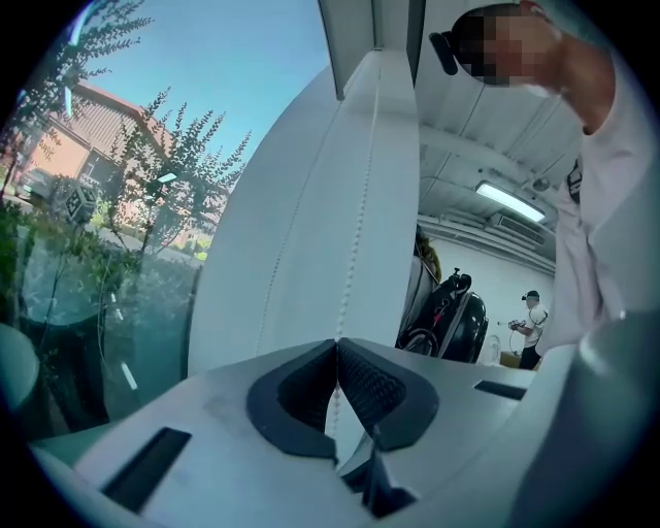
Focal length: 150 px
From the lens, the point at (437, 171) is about 158 cm away.
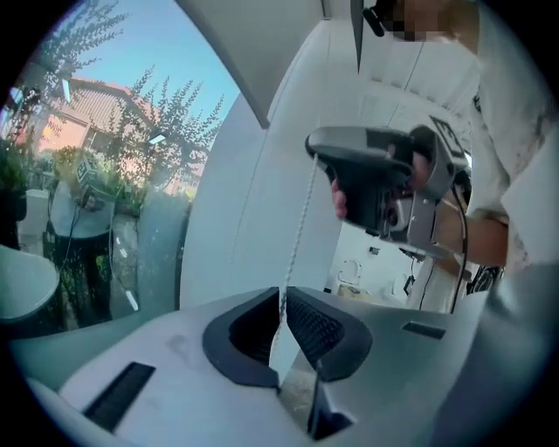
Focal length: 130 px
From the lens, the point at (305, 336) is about 7 cm away.
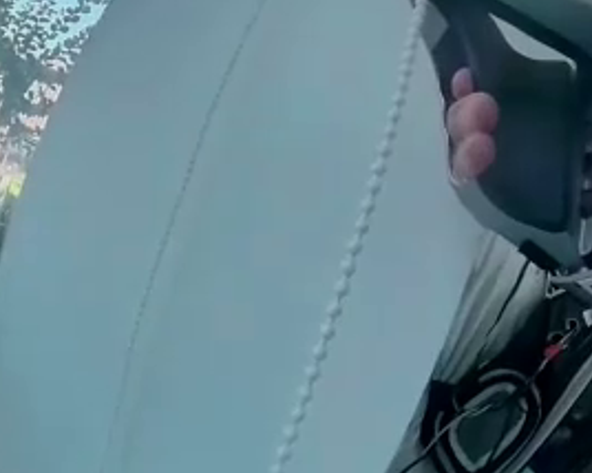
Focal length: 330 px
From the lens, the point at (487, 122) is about 12 cm away.
